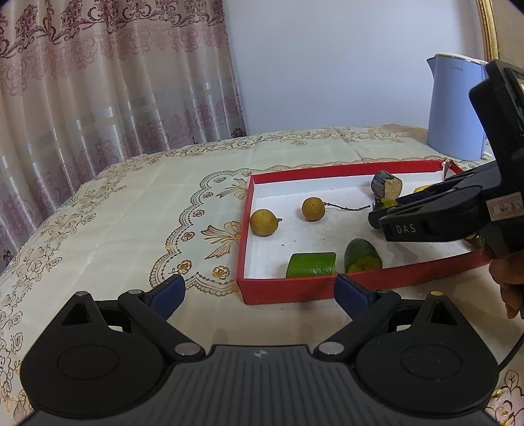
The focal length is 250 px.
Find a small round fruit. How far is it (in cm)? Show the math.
Position in the image: (313, 209)
Edges: (309, 197), (317, 220)
Span in the image = sqrt((317 - 309)^2 + (220 - 197)^2) = 24 px
Real span ≈ 2.7 cm
Depth = focal length * real span / span in the image = 250 * 2.7 / 24 = 28.1 cm
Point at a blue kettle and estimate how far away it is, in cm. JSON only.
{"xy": [455, 132], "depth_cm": 37.8}
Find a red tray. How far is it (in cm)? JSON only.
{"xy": [257, 290], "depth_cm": 18.5}
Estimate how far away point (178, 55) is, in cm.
89.6
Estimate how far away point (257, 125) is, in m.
1.327
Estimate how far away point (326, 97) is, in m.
1.093
